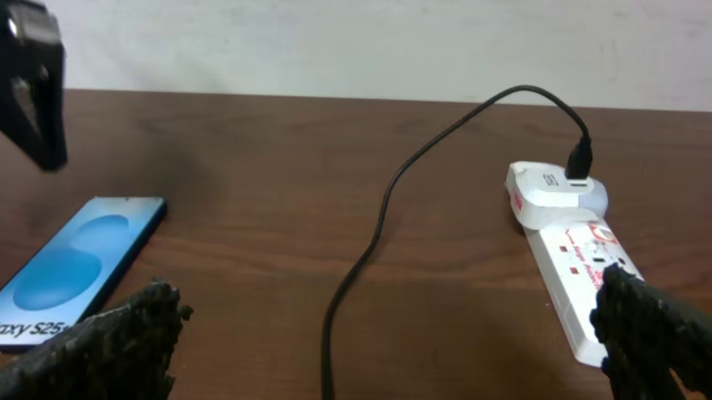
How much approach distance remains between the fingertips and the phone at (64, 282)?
16.6 centimetres
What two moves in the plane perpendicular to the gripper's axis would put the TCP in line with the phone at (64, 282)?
22.5 centimetres to the left / 13.2 centimetres down
